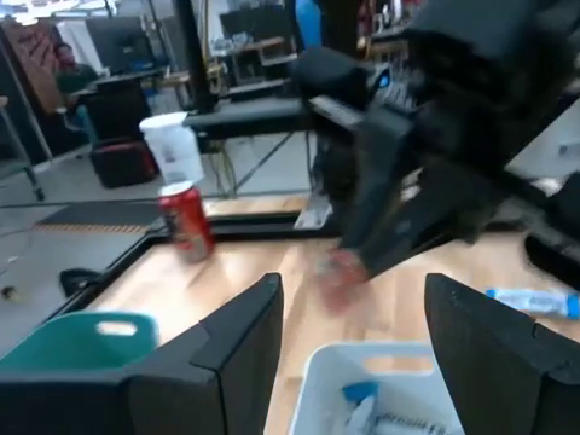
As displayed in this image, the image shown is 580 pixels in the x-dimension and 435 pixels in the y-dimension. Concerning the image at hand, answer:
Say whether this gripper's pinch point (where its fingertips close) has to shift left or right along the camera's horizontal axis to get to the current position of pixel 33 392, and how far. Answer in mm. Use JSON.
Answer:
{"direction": "left", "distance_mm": 42}

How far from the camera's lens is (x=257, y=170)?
3.75 meters

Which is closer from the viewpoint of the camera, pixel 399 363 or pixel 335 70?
pixel 335 70

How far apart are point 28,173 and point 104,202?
109.4cm

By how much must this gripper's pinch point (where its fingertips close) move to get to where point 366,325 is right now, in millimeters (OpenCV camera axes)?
(70, 104, 333)

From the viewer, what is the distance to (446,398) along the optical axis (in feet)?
1.00

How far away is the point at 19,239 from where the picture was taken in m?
3.36

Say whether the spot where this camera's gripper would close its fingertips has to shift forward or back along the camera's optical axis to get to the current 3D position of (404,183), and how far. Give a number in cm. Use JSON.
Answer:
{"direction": "forward", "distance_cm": 8.7}

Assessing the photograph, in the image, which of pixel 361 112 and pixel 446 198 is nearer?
pixel 446 198

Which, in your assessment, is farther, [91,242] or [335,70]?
[91,242]

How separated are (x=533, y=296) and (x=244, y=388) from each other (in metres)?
0.44

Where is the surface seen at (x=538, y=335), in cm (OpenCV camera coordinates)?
(4.4, 2.1, 6.6)

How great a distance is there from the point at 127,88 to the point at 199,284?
4033mm

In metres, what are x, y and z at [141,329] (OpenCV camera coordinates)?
(-0.151, 0.115, 0.412)

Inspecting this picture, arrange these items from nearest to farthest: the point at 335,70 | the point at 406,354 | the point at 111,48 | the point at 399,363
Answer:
1. the point at 335,70
2. the point at 406,354
3. the point at 399,363
4. the point at 111,48

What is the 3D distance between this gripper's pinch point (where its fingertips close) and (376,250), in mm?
71

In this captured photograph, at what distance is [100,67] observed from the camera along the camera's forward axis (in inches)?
167.25

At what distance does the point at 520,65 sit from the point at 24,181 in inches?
220.33

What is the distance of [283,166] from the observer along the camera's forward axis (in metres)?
3.76

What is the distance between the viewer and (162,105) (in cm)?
457.9

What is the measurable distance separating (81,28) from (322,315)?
468.2 cm

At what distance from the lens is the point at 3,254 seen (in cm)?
316.6

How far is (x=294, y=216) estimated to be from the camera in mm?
697

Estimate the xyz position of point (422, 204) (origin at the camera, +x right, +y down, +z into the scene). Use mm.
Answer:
(61, -6, 176)

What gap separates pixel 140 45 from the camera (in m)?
4.37

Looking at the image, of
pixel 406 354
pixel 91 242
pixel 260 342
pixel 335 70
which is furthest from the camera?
pixel 91 242

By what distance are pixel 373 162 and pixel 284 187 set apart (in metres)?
3.06
